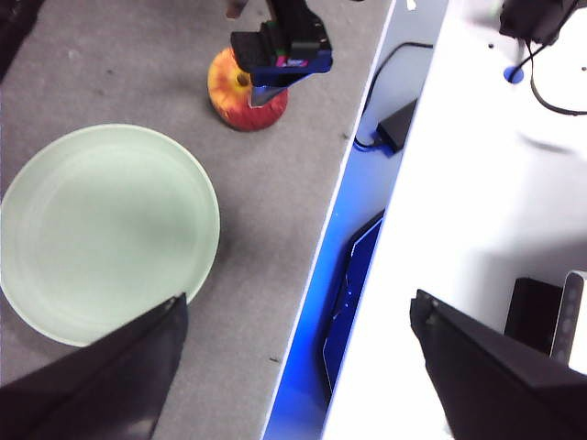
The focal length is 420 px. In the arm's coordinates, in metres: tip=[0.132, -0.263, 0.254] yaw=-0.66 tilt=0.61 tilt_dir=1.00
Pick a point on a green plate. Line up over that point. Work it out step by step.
Green plate: pixel (111, 217)
Spot straight below the gripper: (318, 319)
Offset right in the picture ~ -0.190 m
Offset up in the picture ~ 0.093 m
Picture right, in the arm's axes = (cos(yaw), sin(yaw)) = (cos(-0.66), sin(-0.66)) = (0.790, -0.613)
Picture up, in the arm's axes = (-sin(yaw), cos(yaw)) = (0.613, 0.790)
Move = offset right * picture right + offset up * picture up = -0.190 * (0.790, -0.613) + 0.093 * (0.613, 0.790) = (-0.093, 0.190) m
New position = tip + move = (0.132, -0.263) + (-0.093, 0.190) = (0.039, -0.073) m
Length of the move = sqrt((-0.093)**2 + 0.190**2) = 0.212 m
Lined up before moving (within 0.02 m)? 0.212 >= 0.02, so no
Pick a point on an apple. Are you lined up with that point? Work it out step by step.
Apple: pixel (229, 82)
Spot straight below the gripper: (318, 319)
Offset right in the picture ~ -0.070 m
Offset up in the picture ~ 0.194 m
Picture right, in the arm's axes = (cos(yaw), sin(yaw)) = (cos(-0.66), sin(-0.66)) = (0.790, -0.613)
Picture up, in the arm's axes = (-sin(yaw), cos(yaw)) = (0.613, 0.790)
Move = offset right * picture right + offset up * picture up = -0.070 * (0.790, -0.613) + 0.194 * (0.613, 0.790) = (0.064, 0.196) m
New position = tip + move = (0.132, -0.263) + (0.064, 0.196) = (0.196, -0.067) m
Length of the move = sqrt(0.064**2 + 0.196**2) = 0.206 m
Lined up (within 0.02 m)? 0.206 >= 0.02, so no
